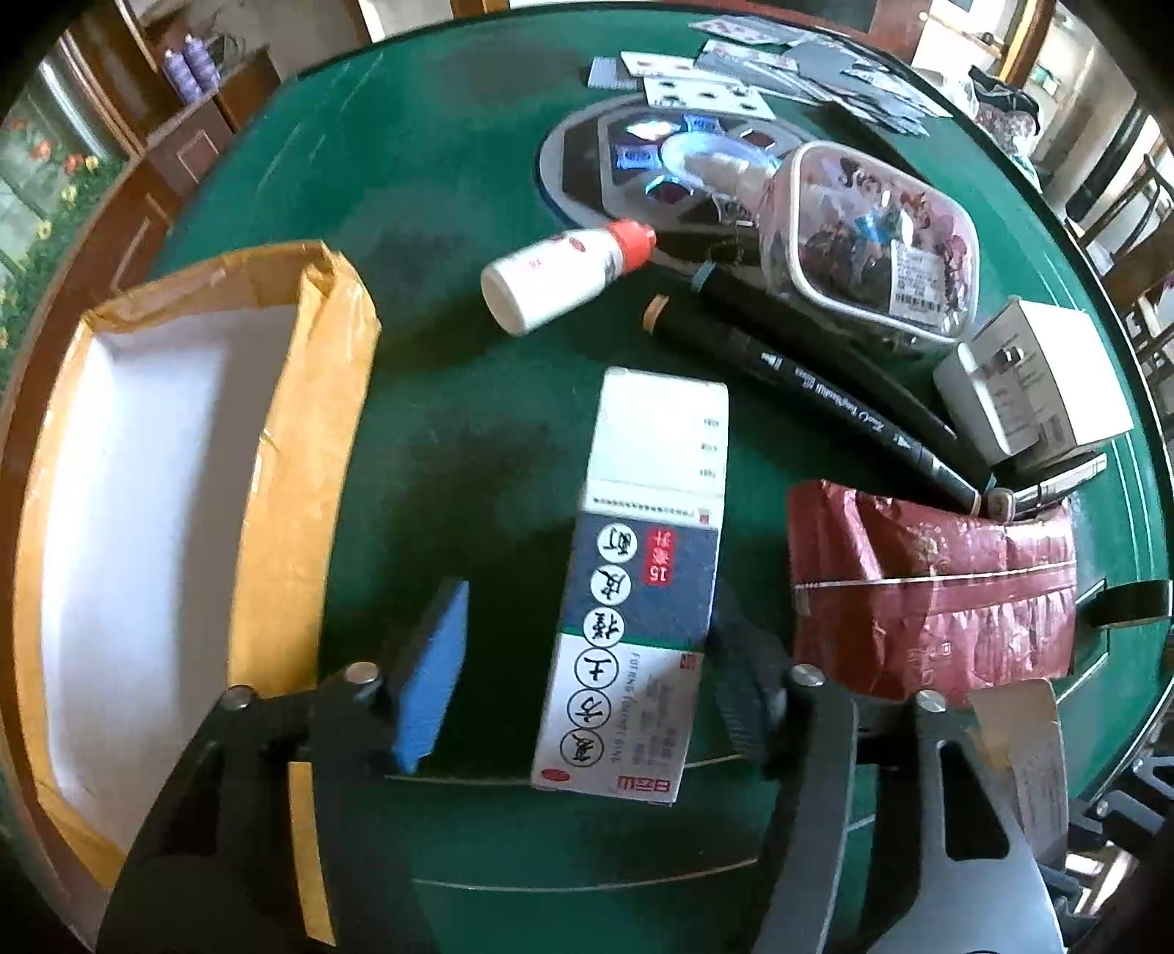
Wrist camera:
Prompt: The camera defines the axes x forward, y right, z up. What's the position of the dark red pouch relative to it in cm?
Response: (10.1, 9.4, -3.4)

